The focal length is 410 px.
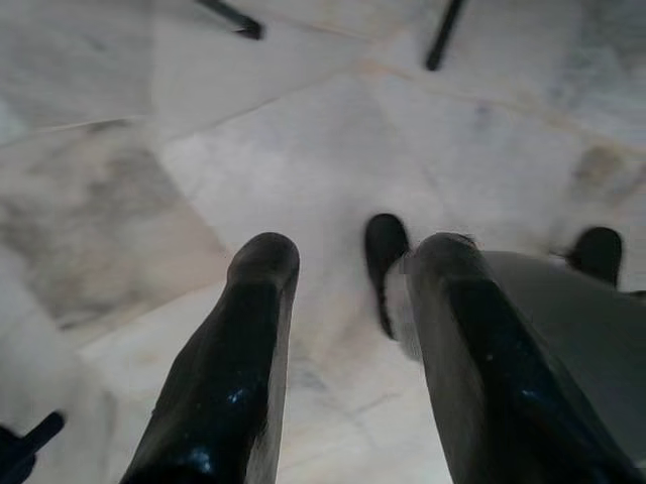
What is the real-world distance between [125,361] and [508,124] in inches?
26.76

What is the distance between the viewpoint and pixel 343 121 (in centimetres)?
59.3

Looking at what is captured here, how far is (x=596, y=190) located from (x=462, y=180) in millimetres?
194

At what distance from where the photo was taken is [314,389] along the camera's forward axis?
64.1cm

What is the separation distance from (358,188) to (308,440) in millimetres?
406

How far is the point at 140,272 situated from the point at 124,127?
0.711 ft

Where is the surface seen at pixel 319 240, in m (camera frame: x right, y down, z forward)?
(-0.015, -0.002, 0.614)

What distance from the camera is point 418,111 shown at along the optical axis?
0.590 metres

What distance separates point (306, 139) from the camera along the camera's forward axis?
597 millimetres

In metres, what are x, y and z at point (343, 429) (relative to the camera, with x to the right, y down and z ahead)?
(0.022, 0.297, 0.647)

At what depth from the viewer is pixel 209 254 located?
618mm

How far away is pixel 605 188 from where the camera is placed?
23.52 inches

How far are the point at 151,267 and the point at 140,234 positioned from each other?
5.3 cm

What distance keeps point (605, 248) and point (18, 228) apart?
0.870m

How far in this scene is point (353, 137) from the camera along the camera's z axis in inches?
23.47

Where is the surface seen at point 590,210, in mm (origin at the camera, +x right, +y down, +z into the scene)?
(384, -46, 602)

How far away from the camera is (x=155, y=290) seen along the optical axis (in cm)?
62.4

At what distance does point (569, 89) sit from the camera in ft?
1.909
